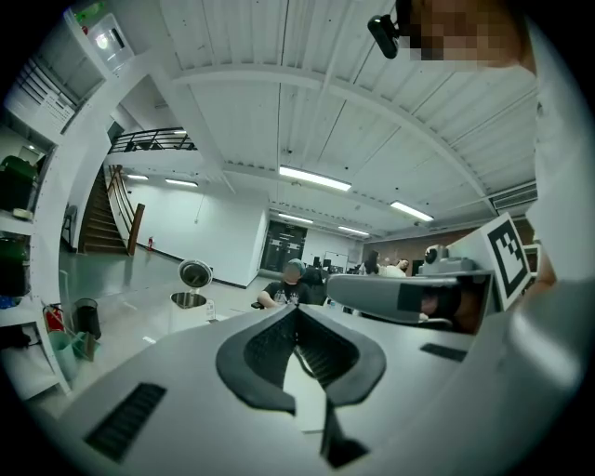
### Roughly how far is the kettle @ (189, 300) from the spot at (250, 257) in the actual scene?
Straight line: 3.544 metres.

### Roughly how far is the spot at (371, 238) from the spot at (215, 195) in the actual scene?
Straight line: 5.688 metres.

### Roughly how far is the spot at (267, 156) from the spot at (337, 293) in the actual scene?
Straight line: 2.831 metres.

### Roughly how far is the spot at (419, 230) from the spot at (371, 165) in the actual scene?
Straight line: 3.259 metres.

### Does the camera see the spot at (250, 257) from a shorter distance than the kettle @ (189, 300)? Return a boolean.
false

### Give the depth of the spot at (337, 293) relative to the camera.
Roughly 0.105 metres.

